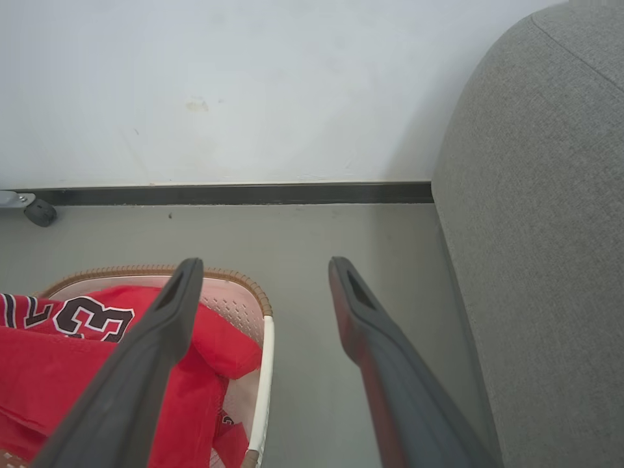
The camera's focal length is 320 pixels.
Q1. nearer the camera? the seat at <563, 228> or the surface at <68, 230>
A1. The seat at <563, 228>.

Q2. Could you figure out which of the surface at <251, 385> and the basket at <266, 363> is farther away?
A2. The surface at <251, 385>.

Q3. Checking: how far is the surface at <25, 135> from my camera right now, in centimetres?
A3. Approx. 55.5 cm.

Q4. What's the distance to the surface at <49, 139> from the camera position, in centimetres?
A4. Approx. 56.0 cm.

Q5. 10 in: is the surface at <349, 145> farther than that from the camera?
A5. Yes.

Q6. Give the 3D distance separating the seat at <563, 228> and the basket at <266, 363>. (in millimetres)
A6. Approx. 232 mm.

